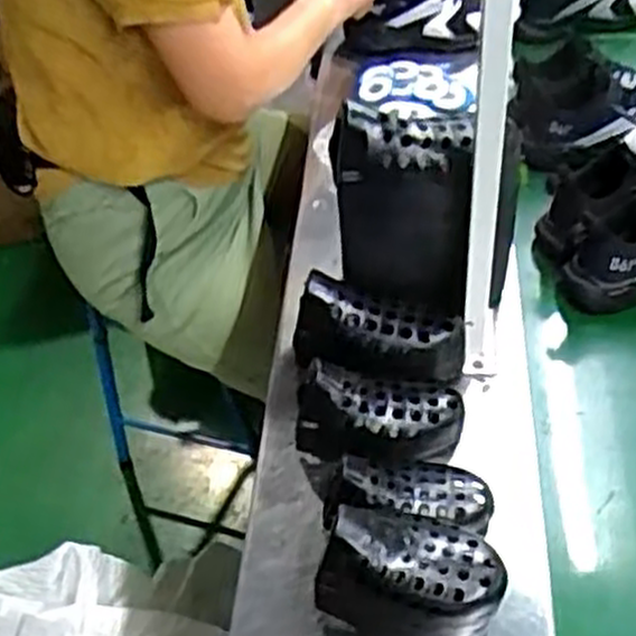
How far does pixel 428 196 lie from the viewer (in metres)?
0.723

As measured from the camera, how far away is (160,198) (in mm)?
1156

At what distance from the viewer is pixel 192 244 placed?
118.8cm

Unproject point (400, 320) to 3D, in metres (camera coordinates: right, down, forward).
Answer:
(0.072, 0.005, 0.759)

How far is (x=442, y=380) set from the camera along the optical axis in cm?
75.2

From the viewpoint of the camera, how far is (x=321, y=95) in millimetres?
1452

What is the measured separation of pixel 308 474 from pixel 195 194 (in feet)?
1.873

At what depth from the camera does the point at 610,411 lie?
79.2 cm

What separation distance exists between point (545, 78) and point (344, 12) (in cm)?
26.0

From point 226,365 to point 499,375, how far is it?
475mm

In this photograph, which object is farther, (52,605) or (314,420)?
(52,605)

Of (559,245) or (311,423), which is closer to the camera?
(311,423)

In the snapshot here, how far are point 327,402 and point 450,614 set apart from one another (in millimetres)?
218

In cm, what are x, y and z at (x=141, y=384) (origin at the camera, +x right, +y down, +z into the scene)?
(-37.2, 14.8, 187.4)

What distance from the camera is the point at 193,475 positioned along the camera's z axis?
171.0cm

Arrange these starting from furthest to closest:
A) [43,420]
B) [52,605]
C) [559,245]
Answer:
[43,420] → [52,605] → [559,245]

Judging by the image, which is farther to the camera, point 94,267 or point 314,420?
point 94,267

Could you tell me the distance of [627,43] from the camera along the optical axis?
1287 mm

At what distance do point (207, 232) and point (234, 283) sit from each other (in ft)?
0.250

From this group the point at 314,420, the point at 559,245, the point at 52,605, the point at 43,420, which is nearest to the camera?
the point at 314,420

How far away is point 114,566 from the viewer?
1.336 metres

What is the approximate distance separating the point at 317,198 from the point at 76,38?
319 mm

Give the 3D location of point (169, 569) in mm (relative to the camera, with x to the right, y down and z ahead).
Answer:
(-232, 396, 1343)
